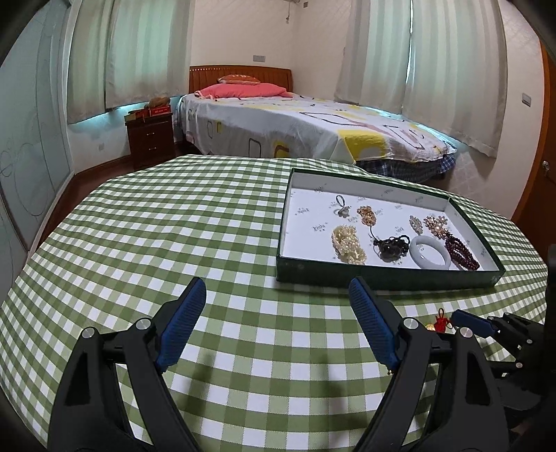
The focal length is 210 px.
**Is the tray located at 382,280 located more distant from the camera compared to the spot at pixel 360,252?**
No.

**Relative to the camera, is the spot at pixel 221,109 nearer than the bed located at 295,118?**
No.

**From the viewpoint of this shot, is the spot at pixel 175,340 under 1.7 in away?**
No.

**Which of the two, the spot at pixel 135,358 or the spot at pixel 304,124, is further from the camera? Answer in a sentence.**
Comparing how far the spot at pixel 135,358 and the spot at pixel 304,124 are from the camera, the farther is the spot at pixel 304,124.

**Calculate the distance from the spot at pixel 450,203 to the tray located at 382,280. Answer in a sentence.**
The distance separating the spot at pixel 450,203 and the tray located at 382,280 is roughly 11.8 in.

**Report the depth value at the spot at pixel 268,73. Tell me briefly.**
The spot at pixel 268,73 sits 88.4 in from the camera.

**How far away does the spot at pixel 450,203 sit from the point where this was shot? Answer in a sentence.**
Judging by eye, the spot at pixel 450,203 is 13.0 in from the camera.

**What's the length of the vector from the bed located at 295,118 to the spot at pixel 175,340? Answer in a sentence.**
The actual distance between the bed located at 295,118 and the spot at pixel 175,340 is close to 26.7 in.

